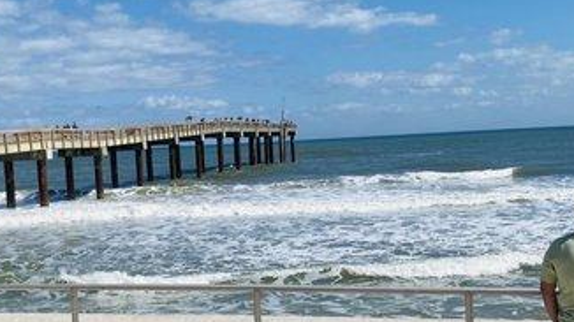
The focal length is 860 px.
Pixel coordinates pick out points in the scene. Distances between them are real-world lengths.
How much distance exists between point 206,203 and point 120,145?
10839 mm

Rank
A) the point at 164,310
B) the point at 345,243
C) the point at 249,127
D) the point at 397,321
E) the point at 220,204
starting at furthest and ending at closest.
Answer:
the point at 249,127 → the point at 220,204 → the point at 345,243 → the point at 164,310 → the point at 397,321

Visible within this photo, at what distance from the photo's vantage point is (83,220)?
29903 millimetres

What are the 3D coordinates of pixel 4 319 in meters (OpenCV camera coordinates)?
(-1.92, 1.07, 5.72)

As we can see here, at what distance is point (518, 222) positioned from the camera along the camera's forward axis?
76.9ft

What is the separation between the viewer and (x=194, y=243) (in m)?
21.4

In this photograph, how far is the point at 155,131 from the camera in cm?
4862

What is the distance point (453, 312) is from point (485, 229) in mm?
12639

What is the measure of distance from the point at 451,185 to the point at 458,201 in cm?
1116

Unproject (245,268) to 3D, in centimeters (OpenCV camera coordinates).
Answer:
(-81, 210, 1671)

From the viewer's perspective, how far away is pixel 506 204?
29181mm

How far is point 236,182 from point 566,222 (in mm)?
30108

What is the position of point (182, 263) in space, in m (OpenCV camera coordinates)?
(-2.20, 2.14, 17.90)

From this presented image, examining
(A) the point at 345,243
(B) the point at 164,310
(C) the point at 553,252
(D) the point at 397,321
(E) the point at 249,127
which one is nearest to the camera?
(C) the point at 553,252

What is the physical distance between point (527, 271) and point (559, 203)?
587 inches

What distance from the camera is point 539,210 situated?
26.7m

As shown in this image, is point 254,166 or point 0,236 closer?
point 0,236

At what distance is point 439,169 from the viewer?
62416 mm

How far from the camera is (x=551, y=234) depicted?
20113 mm

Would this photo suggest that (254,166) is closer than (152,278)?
No

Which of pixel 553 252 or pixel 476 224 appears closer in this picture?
pixel 553 252

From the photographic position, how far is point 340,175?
192 ft

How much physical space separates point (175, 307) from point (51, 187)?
53.3 meters
